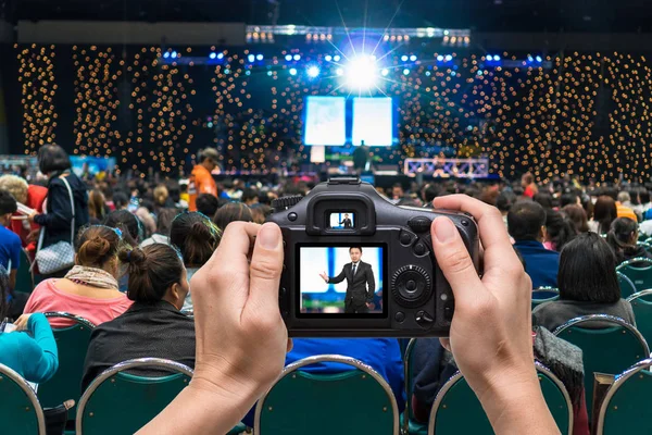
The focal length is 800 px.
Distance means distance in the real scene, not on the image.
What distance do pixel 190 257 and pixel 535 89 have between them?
16734mm

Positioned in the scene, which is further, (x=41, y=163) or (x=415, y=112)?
(x=415, y=112)

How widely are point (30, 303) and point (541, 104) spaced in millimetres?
17291

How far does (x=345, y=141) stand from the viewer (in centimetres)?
1669

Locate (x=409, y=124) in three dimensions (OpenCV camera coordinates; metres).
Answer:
(1.96, -2.19, 18.88)

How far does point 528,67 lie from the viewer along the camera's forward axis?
59.9 ft

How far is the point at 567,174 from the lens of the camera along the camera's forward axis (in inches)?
732

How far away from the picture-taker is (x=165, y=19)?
19.4m

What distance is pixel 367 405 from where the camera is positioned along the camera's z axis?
6.61 feet

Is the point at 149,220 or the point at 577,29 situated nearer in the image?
the point at 149,220

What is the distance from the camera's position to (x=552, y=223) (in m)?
5.12

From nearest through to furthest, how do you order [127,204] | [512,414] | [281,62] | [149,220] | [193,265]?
[512,414] < [193,265] < [149,220] < [127,204] < [281,62]

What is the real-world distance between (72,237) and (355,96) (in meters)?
12.8

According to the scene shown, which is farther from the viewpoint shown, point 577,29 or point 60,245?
point 577,29

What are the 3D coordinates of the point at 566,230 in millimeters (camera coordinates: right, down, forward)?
(1542, 80, 5137)

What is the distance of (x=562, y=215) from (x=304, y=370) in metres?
3.58

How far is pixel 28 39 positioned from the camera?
1936 centimetres

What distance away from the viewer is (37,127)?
1938 cm

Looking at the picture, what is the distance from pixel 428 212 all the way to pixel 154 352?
5.25 ft

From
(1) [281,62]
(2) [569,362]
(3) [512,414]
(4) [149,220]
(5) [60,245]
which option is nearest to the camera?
(3) [512,414]

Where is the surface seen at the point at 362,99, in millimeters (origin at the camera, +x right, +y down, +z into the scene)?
(765, -2479, 16859)

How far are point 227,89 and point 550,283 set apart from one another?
1596 centimetres

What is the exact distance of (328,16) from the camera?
18.0m
